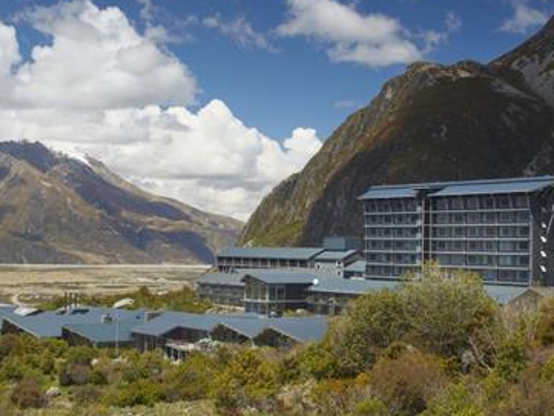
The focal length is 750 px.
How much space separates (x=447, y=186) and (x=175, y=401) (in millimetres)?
45606

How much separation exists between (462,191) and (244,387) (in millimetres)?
41728

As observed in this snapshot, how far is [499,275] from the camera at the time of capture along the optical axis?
2790 inches

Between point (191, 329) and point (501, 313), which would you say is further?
point (191, 329)

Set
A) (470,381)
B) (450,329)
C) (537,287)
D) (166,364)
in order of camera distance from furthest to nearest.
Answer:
(537,287)
(166,364)
(450,329)
(470,381)

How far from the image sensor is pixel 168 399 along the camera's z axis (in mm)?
41948

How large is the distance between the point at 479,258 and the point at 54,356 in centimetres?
4015

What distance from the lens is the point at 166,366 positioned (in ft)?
172

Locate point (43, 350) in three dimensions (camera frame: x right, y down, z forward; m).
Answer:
(-18.09, 11.09, 56.77)

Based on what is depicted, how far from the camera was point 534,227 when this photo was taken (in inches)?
2680

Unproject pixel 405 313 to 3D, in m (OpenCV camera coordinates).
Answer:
(7.32, 6.10, 43.86)

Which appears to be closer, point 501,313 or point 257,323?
point 501,313

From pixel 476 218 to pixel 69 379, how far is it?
140ft

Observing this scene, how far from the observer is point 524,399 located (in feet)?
72.5

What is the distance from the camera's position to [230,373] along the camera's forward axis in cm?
4243

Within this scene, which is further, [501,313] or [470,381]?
[501,313]

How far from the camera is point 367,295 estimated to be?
46.4 metres

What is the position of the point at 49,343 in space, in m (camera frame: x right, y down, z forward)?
(-18.58, 11.07, 59.96)

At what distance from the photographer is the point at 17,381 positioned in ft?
159

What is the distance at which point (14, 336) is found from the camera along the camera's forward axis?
201ft

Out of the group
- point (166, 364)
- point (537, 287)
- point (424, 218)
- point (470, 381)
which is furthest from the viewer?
point (424, 218)

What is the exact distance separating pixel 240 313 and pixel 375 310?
3147 cm

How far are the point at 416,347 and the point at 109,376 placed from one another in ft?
67.2
